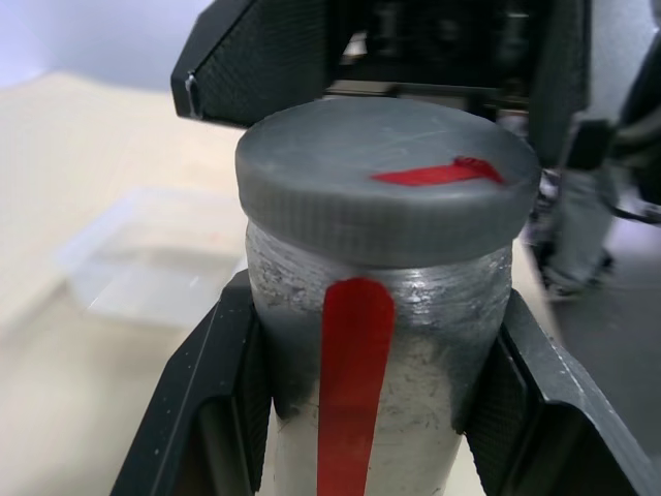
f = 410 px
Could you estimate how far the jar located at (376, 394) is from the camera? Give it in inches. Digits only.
2.5
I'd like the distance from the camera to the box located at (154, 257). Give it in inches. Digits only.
11.6
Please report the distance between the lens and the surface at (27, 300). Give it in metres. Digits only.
0.252
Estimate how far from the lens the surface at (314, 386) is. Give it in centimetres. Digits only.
6.6
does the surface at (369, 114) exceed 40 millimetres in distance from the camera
yes
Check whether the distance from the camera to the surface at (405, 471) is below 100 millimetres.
yes
